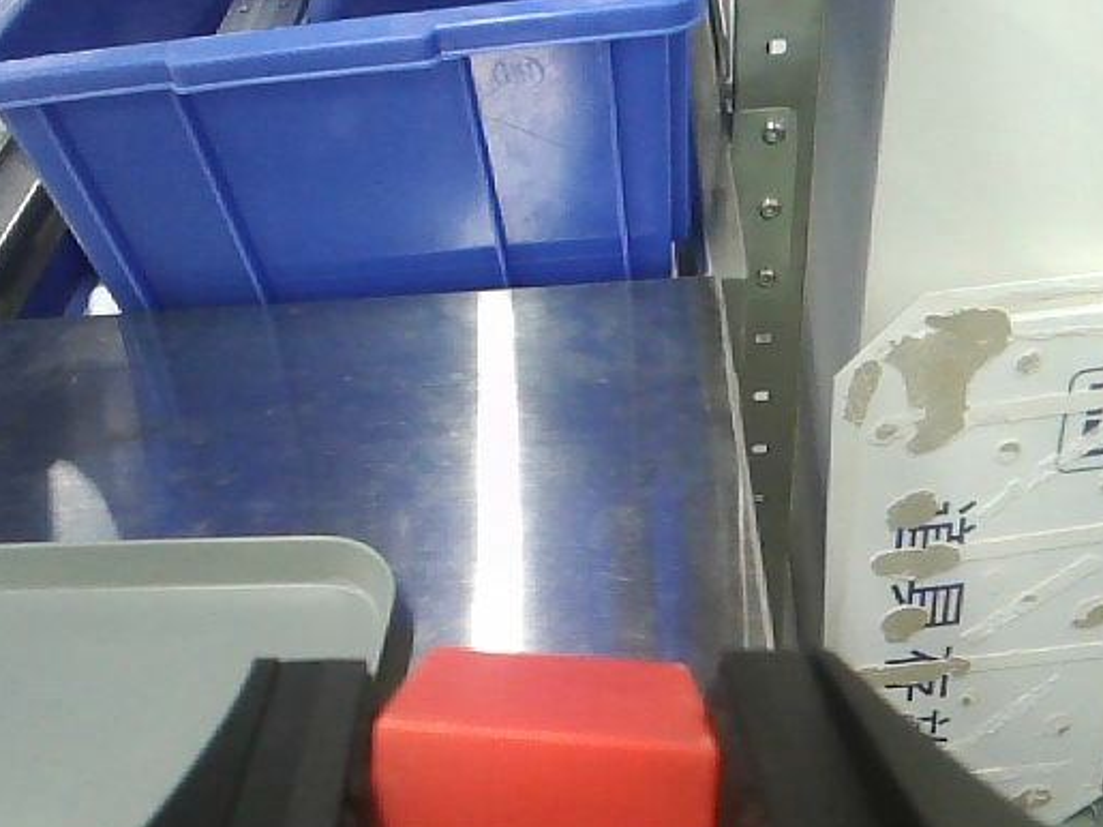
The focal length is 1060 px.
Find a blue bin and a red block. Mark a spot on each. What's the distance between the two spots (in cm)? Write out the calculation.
Blue bin: at (467, 123), depth ≈ 48.8 cm
Red block: at (545, 785), depth ≈ 10.1 cm
Offset in the image plane ≈ 18.2 cm
Depth offset = 48.8 - 10.1 = 38.7 cm
Distance = √(offset in the image plane² + depth offset²) = √(18.2² + 38.7²) = 42.8 cm
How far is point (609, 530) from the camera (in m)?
0.40
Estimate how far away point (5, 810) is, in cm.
33.7
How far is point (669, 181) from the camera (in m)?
0.51
